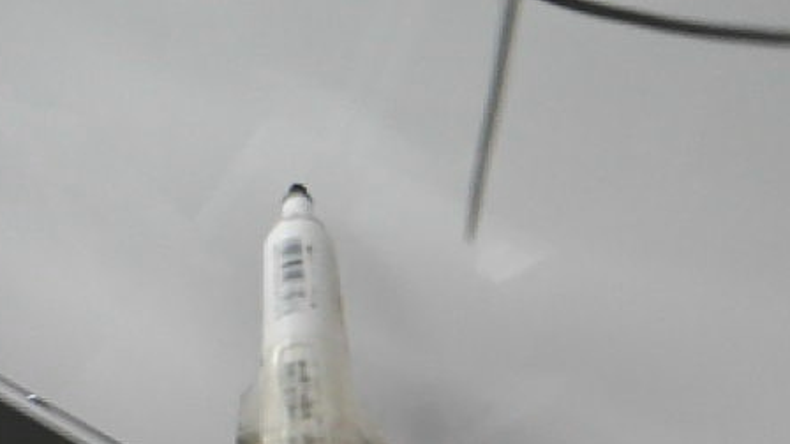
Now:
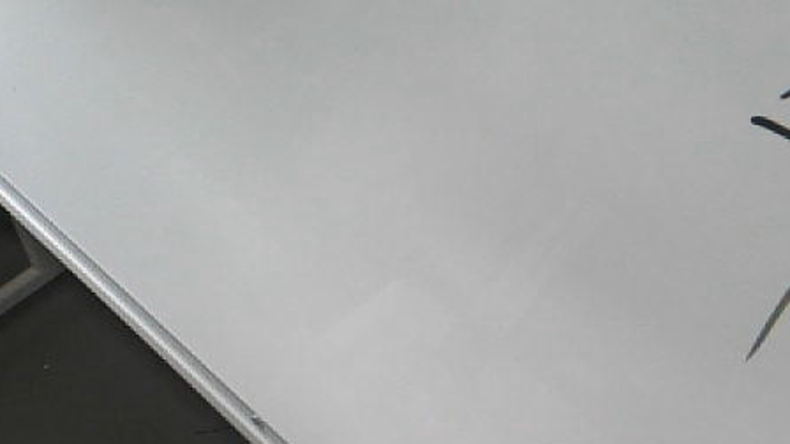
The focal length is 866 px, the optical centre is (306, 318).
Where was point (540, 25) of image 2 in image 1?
out of view
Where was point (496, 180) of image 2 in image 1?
[125, 76]
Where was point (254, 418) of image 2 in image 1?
[33, 397]
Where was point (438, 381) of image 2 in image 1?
[174, 319]
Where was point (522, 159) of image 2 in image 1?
[140, 43]
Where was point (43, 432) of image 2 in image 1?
out of view
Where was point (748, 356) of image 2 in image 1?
[459, 229]
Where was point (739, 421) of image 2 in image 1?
[475, 304]
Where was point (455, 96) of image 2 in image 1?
out of view
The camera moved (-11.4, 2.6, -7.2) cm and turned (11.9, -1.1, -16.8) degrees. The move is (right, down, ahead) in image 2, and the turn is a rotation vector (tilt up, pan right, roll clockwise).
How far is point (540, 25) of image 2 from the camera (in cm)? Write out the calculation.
Same point in image 1: out of view, so can't triangulate
Depth by eye ≈ 33.2 cm
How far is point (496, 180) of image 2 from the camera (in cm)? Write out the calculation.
Same point in image 1: (125, 76)
Lens distortion: small
Corrected for the turn = (125, 76) rotated by (-11.9, 1.1, 16.8) degrees = (198, 223)
Parallax in x = 198 − 496 = -298 px
Pixels from centre = 198 − 306 = -108 px
Depth = (focal length × move right − pixels from centre × move ahead) / parallax = (866 × (-11.4) − (-108) × (-7.2)) / (-298) = (-9872.4 − 777.6) / (-298) = -10650 / (-298) = 35.7 cm
